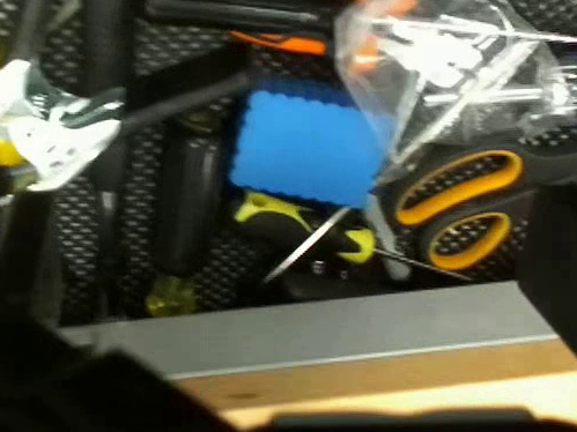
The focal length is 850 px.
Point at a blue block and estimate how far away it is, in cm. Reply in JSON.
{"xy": [309, 142], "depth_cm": 39.0}
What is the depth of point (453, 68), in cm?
39.6
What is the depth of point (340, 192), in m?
0.402
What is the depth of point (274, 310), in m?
0.422
